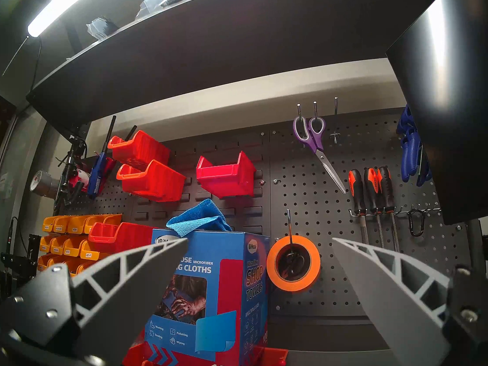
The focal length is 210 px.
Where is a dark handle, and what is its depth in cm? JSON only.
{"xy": [354, 177], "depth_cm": 48.0}
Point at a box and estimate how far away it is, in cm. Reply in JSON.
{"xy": [206, 328], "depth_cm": 30.2}
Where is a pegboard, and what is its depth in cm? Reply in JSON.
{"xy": [303, 189], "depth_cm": 53.5}
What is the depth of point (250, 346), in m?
0.33
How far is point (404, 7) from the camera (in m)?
0.42
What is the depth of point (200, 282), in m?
0.32
